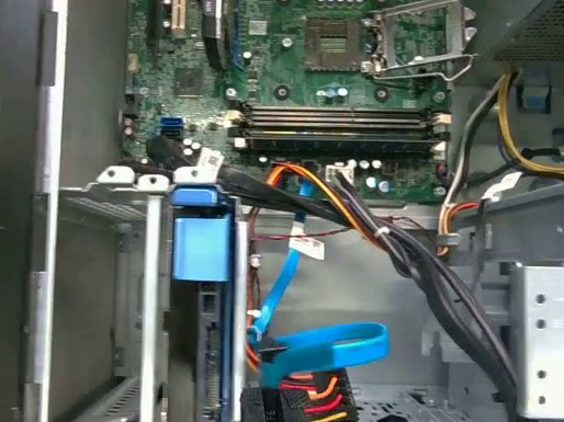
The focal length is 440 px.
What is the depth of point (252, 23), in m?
0.33
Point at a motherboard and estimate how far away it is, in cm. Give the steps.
Pixel: (255, 66)
Edge pixels: (125, 87), (447, 87)
Apparent span = 447 − 125 = 322 px
Real span ≈ 24.3 cm
Distance from the camera = focal length × real span / apparent span = 440 × 24.3 / 322 = 33.2 cm
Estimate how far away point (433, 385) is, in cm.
32.9
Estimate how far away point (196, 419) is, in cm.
18.3
